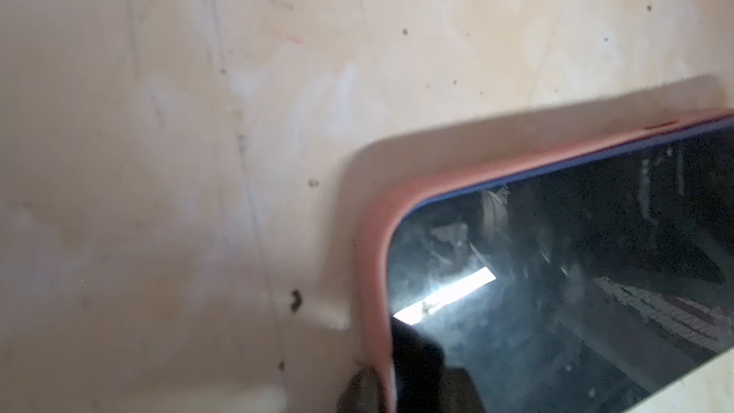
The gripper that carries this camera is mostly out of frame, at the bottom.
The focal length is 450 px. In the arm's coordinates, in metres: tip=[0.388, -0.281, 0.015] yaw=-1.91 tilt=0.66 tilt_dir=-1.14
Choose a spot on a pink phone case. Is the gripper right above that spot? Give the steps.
Pink phone case: at (373, 246)
Where the gripper would land: (405, 401)
Offset right in the image ≈ -0.007 m
Offset up in the image ≈ 0.032 m
Image right, in the arm's axes = (cos(yaw), sin(yaw)) = (cos(-1.91), sin(-1.91)) = (-0.333, -0.943)
Image up, in the arm's axes = (-sin(yaw), cos(yaw)) = (0.943, -0.333)
Move = offset right × image right + offset up × image up = -0.007 × (-0.333, -0.943) + 0.032 × (0.943, -0.333) = (0.033, -0.004) m
New position = tip + move = (0.388, -0.281) + (0.033, -0.004) = (0.421, -0.285) m
Distance to move = √(0.033² + (-0.004)²) = 0.033 m
Lined up (within 0.02 m)? 0.033 ≥ 0.02, so no
